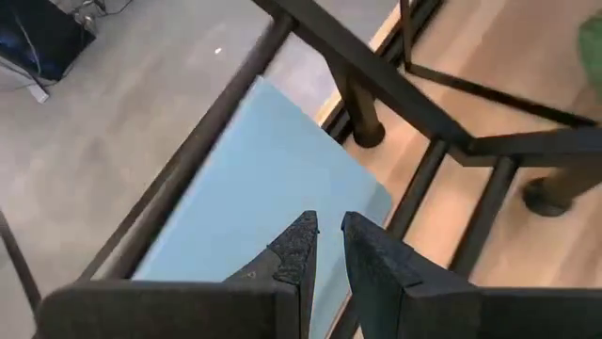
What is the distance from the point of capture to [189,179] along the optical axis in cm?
15.4

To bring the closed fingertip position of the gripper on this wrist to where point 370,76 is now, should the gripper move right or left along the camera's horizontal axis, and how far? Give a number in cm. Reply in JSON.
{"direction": "right", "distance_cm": 3.1}

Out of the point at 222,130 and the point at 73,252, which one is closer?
the point at 222,130

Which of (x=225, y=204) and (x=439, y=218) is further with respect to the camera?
(x=439, y=218)

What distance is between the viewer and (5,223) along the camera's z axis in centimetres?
182.5

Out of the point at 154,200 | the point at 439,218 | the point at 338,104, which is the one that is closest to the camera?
the point at 154,200

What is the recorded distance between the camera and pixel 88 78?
203.8 centimetres

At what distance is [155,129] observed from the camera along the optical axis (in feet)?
5.404

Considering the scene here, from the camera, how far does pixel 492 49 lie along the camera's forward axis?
27.6cm

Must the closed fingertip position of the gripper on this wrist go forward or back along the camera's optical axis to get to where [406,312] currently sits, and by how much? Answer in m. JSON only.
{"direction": "back", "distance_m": 0.053}

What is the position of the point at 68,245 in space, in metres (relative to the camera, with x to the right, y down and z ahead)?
(-1.237, 0.383, 1.581)

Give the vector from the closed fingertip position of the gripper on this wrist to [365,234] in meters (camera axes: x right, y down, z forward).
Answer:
(0.007, -0.002, -0.027)

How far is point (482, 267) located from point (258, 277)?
0.707ft

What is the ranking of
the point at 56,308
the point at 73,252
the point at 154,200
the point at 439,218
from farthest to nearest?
the point at 73,252 > the point at 439,218 > the point at 154,200 > the point at 56,308

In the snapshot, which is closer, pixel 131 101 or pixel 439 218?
pixel 439 218

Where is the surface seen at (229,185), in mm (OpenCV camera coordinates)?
(-40, 7, 165)

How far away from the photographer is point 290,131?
0.617ft

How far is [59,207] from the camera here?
1.706 metres

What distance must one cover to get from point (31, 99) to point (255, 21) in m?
1.824

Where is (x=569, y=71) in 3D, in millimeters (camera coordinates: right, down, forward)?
(217, -83, 246)

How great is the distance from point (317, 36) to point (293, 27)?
1.4 centimetres

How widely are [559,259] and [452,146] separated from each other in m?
0.105

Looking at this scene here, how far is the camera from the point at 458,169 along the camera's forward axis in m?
0.248

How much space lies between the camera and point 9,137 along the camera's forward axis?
6.984 ft

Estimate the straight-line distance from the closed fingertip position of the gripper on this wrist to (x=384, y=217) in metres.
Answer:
0.153

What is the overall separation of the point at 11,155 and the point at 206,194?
8.888 feet

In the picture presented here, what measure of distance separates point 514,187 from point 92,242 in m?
1.822
